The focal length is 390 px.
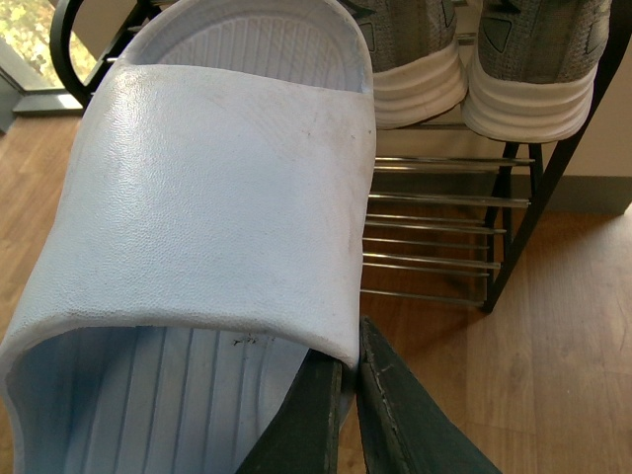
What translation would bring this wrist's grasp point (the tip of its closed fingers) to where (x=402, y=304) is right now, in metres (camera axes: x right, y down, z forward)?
(0.150, 0.093, 0.620)

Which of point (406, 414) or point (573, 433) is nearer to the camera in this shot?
point (406, 414)

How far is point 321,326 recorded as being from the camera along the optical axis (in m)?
0.077

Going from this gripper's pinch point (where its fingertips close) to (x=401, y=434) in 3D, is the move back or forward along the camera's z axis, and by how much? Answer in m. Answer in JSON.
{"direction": "back", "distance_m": 0.038}

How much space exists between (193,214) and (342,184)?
3.8cm

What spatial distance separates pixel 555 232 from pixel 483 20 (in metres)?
0.620

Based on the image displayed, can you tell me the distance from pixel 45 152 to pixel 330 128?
1360 mm

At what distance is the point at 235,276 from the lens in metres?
0.075

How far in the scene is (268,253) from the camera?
7.9 centimetres

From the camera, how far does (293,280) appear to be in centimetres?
7.9

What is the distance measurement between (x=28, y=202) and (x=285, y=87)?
1248mm

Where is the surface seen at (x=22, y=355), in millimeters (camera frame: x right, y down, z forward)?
(-60, 23, 79)

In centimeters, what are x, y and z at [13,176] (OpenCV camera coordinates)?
(-88.5, -19.1, 113.7)

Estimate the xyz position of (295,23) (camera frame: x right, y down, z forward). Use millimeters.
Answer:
(-7, -73, 130)

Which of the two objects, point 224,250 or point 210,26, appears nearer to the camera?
point 224,250

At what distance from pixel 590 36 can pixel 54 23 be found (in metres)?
0.431

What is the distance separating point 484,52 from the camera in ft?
0.774

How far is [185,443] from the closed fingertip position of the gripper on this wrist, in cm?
6.2

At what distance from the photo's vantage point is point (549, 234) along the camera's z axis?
0.734 meters

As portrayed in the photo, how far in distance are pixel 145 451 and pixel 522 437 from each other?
60.7cm

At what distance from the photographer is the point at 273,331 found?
0.073 metres

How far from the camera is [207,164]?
0.283 feet

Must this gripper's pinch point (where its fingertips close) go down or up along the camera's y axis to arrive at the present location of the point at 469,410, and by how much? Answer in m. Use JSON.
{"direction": "down", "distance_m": 0.234}

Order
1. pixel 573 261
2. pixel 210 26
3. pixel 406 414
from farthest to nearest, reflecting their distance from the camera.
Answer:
pixel 573 261 → pixel 210 26 → pixel 406 414

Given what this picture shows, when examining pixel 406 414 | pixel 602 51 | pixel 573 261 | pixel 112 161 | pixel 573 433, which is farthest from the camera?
pixel 573 261

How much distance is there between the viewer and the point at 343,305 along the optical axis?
83 mm
